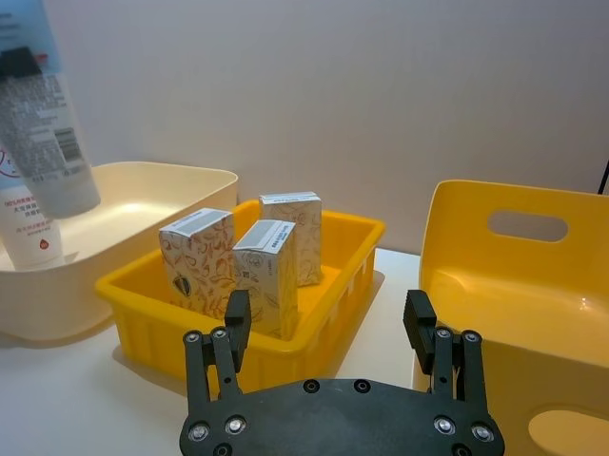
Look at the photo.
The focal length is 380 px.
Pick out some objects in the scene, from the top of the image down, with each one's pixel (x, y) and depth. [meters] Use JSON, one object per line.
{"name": "white plastic tube", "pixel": [39, 128], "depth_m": 0.281}
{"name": "cream plastic bin", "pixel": [138, 199], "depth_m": 0.644}
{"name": "small patterned box", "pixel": [304, 209], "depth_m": 0.386}
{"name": "white plastic tube", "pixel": [31, 240], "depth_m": 0.395}
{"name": "small patterned box", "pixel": [196, 249], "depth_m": 0.307}
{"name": "small patterned box", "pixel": [265, 256], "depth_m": 0.272}
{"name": "yellow plastic bin", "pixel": [526, 269], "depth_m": 0.421}
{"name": "yellow plastic basket", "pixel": [151, 329], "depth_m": 0.275}

